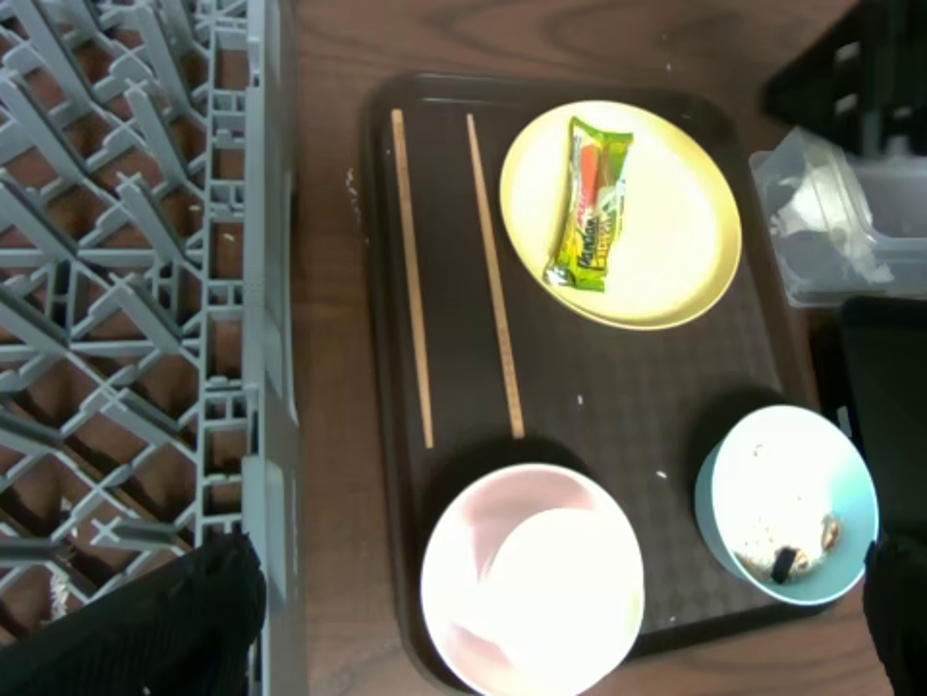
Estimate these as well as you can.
### In a horizontally flipped print of this photo, which half, right or left, should you tell a friend to check for the round yellow plate at column 676, row 250?
Left

### In photo terms, if a rope tied to the dark brown tray at column 634, row 395 is pulled rightwards, does the dark brown tray at column 634, row 395 move away from the centre or toward the centre?
Away from the centre

